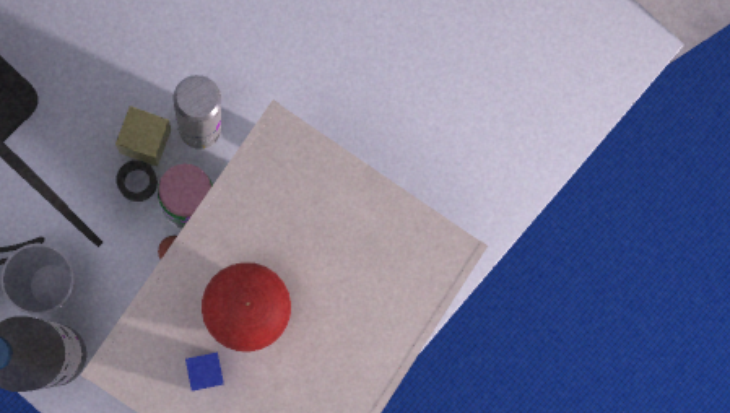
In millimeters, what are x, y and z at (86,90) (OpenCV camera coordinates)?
(-347, -145, 1086)

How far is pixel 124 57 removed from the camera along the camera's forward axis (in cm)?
110.1

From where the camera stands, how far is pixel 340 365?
0.762 m

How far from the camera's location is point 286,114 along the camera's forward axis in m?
0.794

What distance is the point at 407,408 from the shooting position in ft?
6.102

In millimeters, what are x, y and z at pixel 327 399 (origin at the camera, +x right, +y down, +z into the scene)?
(-33, 169, 755)

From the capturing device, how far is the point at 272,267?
0.767m

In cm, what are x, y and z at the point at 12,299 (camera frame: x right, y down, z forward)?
(-39.3, 10.3, 94.5)

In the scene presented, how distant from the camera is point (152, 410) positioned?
0.729 meters

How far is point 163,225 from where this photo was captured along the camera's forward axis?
107.2 centimetres

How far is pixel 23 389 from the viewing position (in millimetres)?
832

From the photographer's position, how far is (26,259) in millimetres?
984
